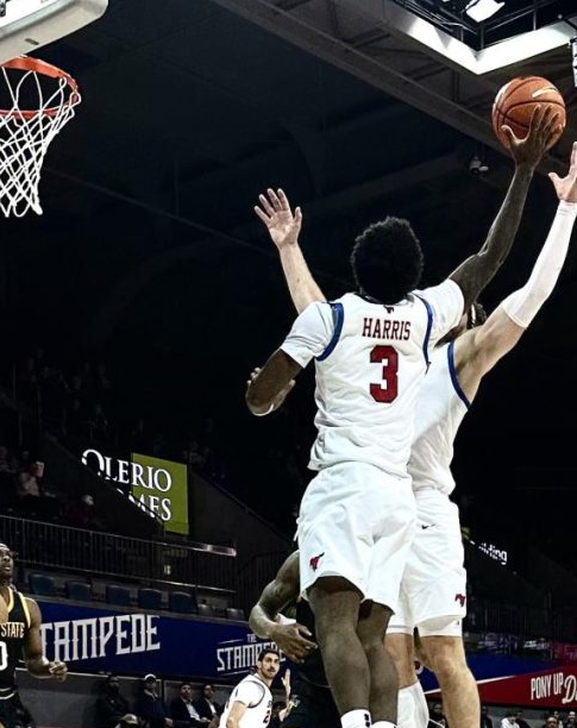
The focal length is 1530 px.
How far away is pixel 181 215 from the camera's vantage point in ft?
83.9

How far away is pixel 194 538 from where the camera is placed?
87.8 ft

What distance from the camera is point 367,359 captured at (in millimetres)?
5217

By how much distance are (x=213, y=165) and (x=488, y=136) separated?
6.16m

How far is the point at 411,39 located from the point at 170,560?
904 centimetres

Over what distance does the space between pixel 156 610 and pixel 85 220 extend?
27.5 ft

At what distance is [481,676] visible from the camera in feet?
85.2

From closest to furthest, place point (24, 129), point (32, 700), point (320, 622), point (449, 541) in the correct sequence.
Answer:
point (320, 622)
point (449, 541)
point (24, 129)
point (32, 700)

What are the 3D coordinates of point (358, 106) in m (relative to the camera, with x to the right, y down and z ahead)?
(1.06, -3.87, 23.17)

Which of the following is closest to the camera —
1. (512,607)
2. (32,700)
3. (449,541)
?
(449,541)

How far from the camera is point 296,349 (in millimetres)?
5150

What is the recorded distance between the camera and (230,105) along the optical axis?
2337 cm

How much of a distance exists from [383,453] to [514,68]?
558 inches

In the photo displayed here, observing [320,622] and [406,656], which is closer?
[320,622]

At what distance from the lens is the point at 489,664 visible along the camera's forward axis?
26.2 metres

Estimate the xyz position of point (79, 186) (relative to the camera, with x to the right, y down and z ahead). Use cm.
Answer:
(-352, -299, 2610)

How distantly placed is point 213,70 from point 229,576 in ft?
25.5

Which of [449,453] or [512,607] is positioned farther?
[512,607]

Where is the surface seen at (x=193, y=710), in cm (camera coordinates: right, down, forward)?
(-128, 466, 2047)

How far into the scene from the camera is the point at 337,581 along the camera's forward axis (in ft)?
16.4

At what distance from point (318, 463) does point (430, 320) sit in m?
0.65

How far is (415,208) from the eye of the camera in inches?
1007

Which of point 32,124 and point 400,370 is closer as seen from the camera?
point 400,370
